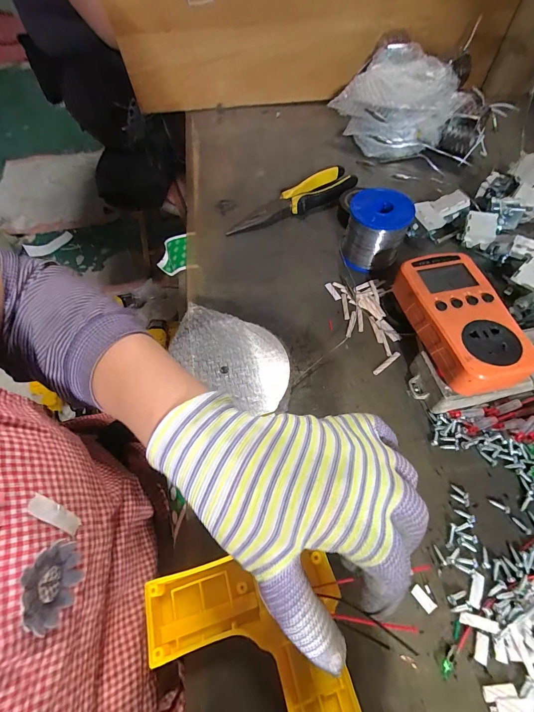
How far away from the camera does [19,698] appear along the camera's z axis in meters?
0.135

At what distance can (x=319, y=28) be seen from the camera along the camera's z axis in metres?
0.595

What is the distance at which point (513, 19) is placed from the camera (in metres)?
0.514

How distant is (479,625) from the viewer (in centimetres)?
21.1

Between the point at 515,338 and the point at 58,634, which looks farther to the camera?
the point at 515,338

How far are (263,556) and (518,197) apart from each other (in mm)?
482

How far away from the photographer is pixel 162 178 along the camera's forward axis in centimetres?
82.9

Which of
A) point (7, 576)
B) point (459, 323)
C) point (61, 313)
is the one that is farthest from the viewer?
point (459, 323)

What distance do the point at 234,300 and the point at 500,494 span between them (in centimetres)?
29.7

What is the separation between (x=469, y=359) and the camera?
9.26 inches

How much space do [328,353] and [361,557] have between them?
0.200 metres

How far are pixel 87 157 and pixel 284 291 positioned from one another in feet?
5.608

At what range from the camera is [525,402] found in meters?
0.268

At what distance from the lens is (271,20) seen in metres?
0.525

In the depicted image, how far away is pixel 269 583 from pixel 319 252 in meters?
0.341

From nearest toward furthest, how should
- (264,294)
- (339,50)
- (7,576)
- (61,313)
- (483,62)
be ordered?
1. (7,576)
2. (61,313)
3. (264,294)
4. (483,62)
5. (339,50)

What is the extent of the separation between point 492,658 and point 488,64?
83.3 cm

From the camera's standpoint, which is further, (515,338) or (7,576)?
(515,338)

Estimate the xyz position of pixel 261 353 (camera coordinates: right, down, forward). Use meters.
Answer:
(-0.005, -0.003, 0.295)

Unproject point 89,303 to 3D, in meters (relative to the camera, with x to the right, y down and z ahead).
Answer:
(-0.130, -0.038, 0.233)

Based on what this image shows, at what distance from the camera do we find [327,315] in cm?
34.4

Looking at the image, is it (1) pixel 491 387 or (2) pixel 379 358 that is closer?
(1) pixel 491 387

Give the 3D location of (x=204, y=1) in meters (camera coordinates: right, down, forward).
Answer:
(-0.086, -0.489, 0.439)
